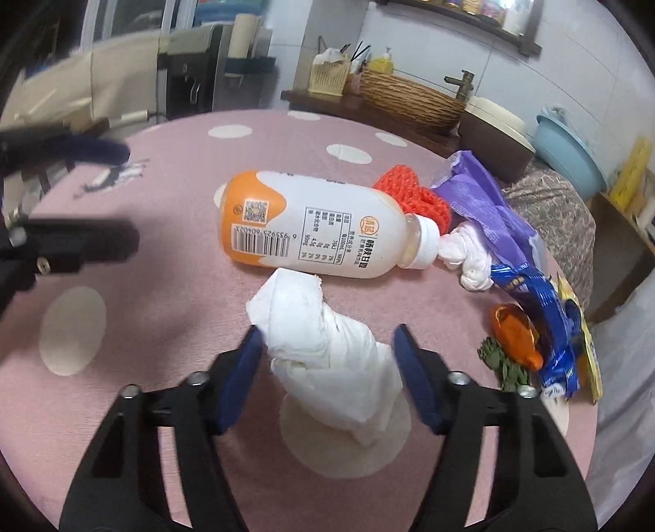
The estimated depth of the spot at pixel (369, 418) from the camera is 10 centimetres.
Of the spot at pixel (190, 78) and the spot at pixel (136, 167), the lower depth value goes to the spot at pixel (136, 167).
The range from the camera to the spot at pixel (265, 320) is 12 centimetres.
The distance from the spot at pixel (242, 196) to the spot at pixel (136, 167) is 23 centimetres.
The spot at pixel (301, 150) is at a depth of 32 centimetres.
